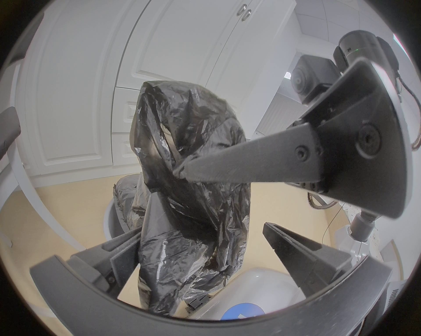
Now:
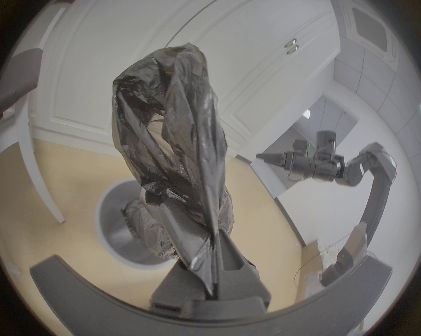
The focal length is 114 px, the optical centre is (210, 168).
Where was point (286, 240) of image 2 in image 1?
[305, 204]
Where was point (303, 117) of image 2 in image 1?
[285, 79]
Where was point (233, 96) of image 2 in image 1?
[204, 79]
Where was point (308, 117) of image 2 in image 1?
[290, 79]
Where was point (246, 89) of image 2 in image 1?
[215, 68]
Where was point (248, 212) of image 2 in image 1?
[260, 187]
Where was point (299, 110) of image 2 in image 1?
[279, 74]
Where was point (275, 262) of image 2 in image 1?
[300, 228]
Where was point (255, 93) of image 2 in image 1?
[226, 69]
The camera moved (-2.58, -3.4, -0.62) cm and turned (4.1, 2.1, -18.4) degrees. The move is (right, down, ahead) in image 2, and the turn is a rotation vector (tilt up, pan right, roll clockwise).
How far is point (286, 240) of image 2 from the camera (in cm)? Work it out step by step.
In image 1: (305, 204)
Lens distortion: too large to triangulate
Depth by eye ≈ 118.5 cm
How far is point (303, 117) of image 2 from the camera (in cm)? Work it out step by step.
In image 1: (285, 79)
Lens distortion: too large to triangulate
Depth by eye ≈ 339.6 cm
